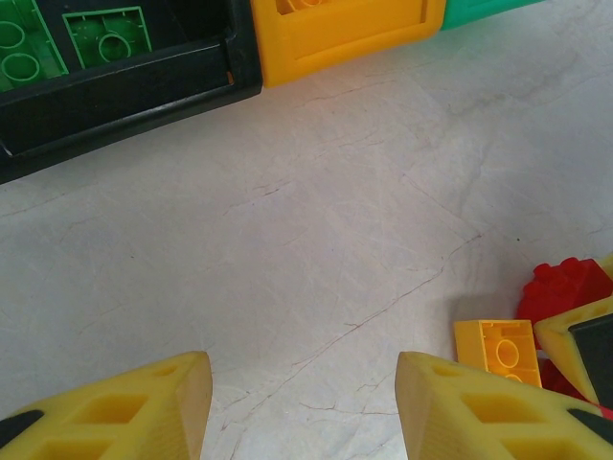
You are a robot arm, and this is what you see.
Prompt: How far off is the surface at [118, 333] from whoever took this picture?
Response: 15.7 cm

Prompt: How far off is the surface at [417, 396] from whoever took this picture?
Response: 7.8 cm

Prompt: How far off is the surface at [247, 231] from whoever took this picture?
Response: 18.5 cm

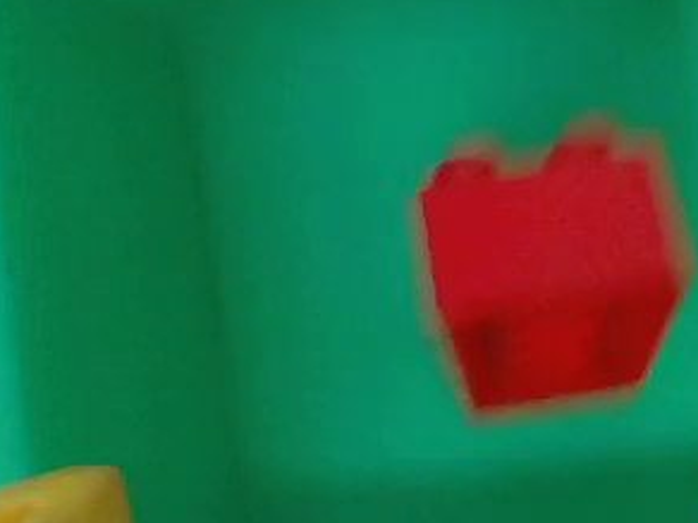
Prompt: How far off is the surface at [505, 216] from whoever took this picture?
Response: 12.6 cm

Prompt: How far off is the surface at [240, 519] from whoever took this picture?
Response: 18.2 cm

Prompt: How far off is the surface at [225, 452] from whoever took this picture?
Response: 18.0 cm

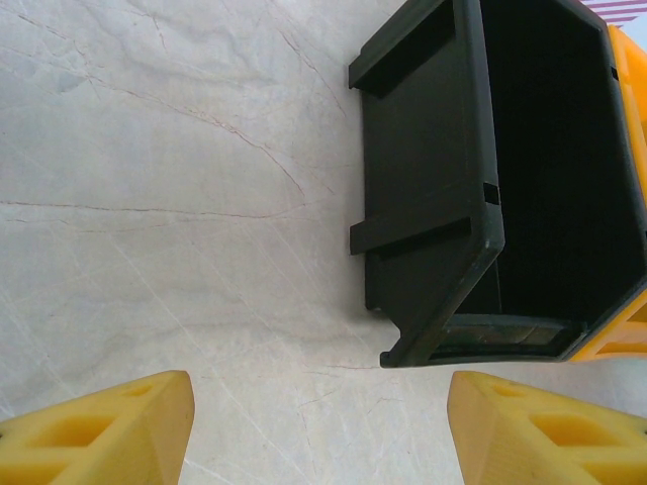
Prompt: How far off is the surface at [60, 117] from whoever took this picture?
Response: 14.0 cm

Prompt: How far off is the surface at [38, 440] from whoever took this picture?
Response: 6.4 cm

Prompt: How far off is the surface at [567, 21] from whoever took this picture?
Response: 19.9 cm

